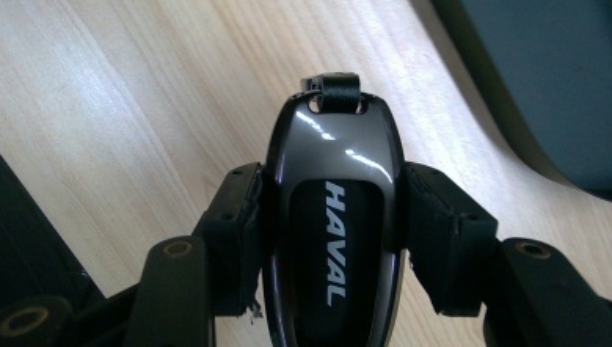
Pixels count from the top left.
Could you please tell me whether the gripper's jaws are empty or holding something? The gripper's jaws are closed around an object, holding it between them.
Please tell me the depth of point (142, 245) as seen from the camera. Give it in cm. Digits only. 21.4
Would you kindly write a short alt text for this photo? A robotic gripper holds a glossy dark key fob above a light wood-grain surface.
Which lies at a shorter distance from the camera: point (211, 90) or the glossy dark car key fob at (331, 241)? glossy dark car key fob at (331, 241)
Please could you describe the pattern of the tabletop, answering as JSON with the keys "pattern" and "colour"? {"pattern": "wood grain", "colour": "light beige"}
